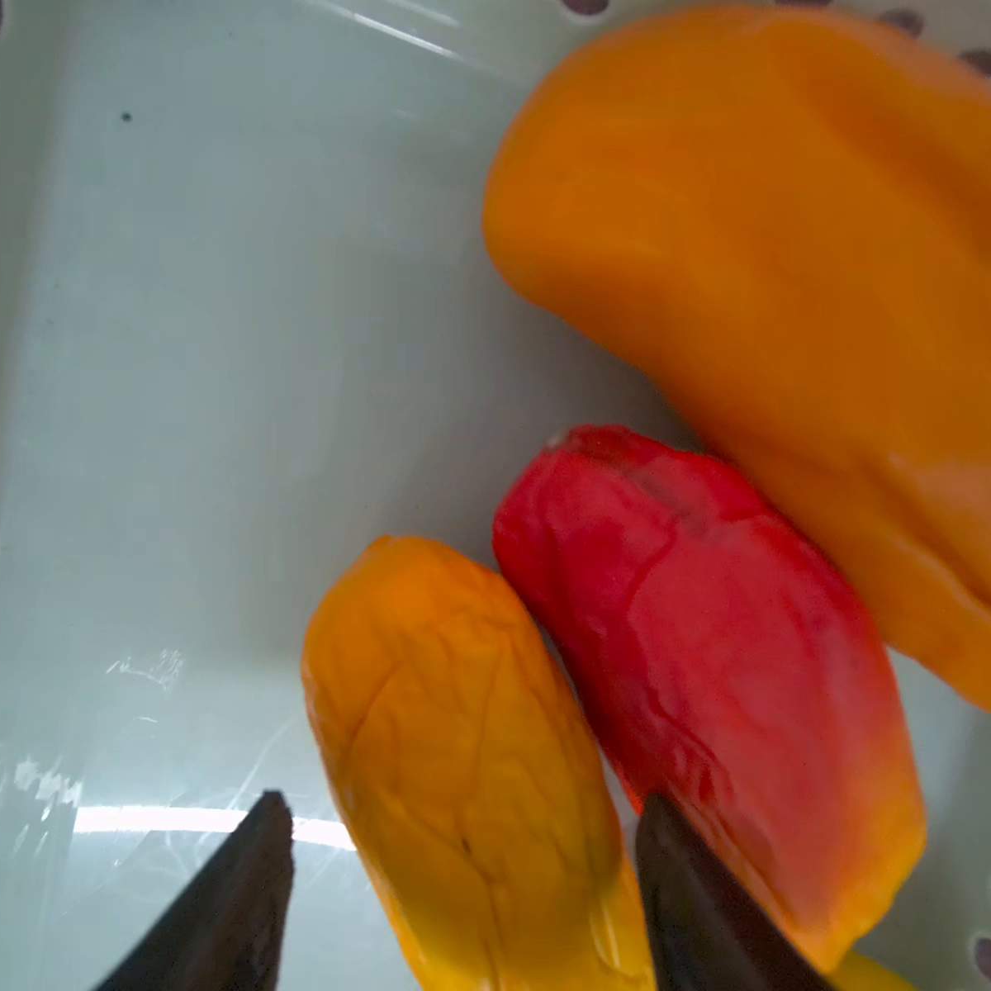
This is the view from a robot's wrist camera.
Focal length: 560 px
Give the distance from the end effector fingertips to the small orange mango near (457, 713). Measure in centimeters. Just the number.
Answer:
2.6
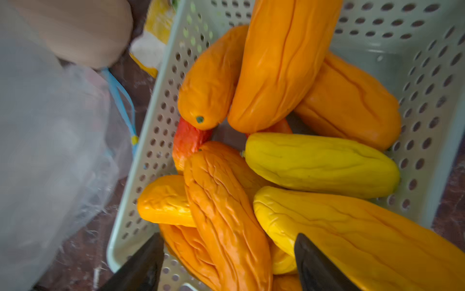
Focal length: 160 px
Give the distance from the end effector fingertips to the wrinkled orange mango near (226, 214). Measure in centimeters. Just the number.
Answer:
4.3
